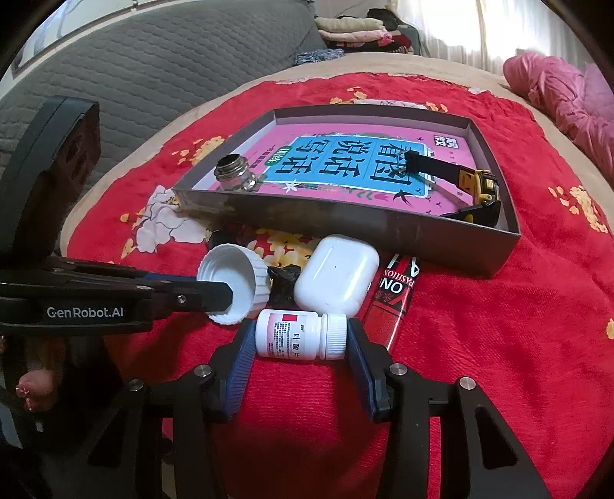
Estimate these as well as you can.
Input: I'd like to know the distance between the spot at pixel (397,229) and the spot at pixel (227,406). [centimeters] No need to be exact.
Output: 13 cm
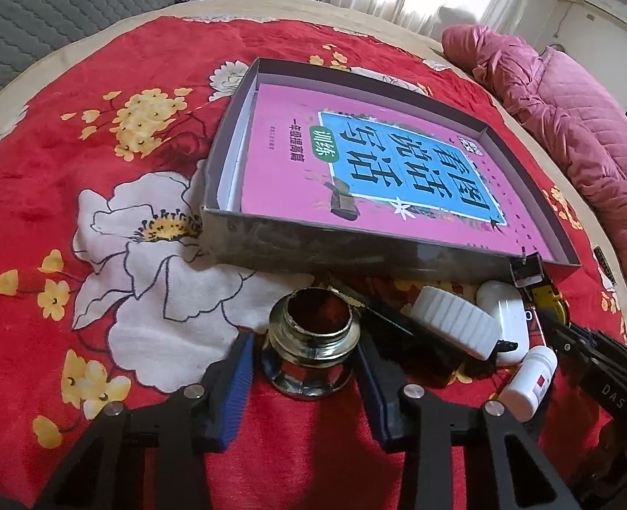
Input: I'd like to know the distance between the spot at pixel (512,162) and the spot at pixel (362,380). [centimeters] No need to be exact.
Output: 32 cm
